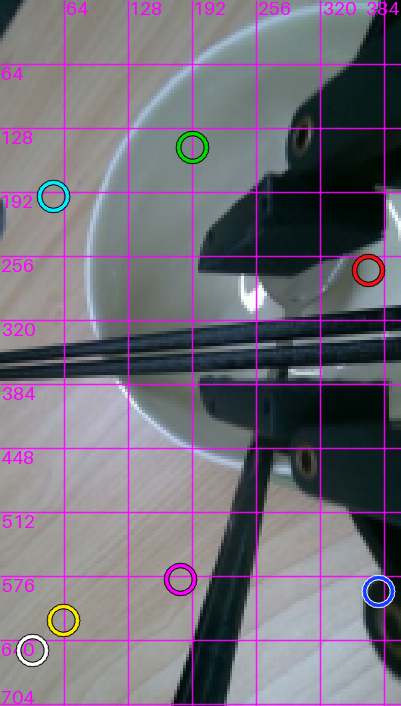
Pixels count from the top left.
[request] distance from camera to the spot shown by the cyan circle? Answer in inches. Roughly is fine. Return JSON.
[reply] {"answer_in": 10}
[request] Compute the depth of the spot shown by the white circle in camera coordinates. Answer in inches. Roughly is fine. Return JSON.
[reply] {"answer_in": 9}
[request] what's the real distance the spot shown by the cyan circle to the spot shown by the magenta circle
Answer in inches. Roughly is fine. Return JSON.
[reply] {"answer_in": 9}
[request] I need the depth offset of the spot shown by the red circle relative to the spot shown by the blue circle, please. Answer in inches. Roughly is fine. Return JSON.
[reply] {"answer_in": 4}
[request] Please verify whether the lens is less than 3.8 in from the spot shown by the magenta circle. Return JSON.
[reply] {"answer": false}
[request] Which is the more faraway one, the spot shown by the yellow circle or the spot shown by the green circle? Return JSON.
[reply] {"answer": "spot shown by the yellow circle"}
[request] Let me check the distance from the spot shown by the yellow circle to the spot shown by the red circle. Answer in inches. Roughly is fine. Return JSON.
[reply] {"answer_in": 9}
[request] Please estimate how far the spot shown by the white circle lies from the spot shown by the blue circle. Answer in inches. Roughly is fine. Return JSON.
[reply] {"answer_in": 10}
